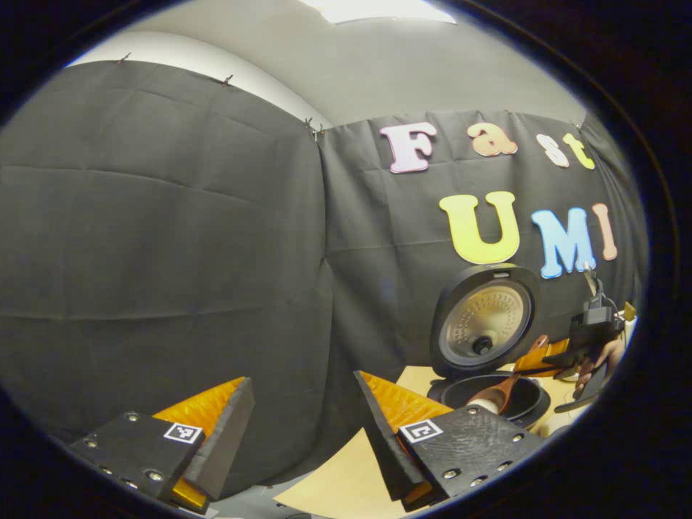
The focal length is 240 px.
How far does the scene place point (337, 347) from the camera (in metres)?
1.015

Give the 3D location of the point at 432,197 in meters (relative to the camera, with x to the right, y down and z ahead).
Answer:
(0.403, -0.310, 0.962)

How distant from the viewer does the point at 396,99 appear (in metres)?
2.282

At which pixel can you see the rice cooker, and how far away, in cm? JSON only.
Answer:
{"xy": [486, 328], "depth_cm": 39.9}

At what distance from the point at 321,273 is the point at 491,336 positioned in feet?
2.516

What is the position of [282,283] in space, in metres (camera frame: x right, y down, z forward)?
(-0.233, 0.103, 0.830)

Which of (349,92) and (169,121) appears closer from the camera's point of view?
(169,121)

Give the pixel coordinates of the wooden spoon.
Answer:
(501, 393)

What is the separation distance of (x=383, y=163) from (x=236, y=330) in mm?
1062

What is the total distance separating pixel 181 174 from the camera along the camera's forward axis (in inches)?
19.35

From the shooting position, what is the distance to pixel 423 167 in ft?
3.257

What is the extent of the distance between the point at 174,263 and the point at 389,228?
85.1 cm

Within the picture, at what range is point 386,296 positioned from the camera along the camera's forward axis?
38.70 inches

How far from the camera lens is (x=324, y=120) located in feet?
8.938

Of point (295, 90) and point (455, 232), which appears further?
point (295, 90)

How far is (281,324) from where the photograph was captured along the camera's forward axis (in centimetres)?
78.5

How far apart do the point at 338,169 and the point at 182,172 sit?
825 millimetres

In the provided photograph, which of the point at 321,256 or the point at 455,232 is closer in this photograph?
the point at 455,232

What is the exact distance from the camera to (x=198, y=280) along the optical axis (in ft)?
1.729
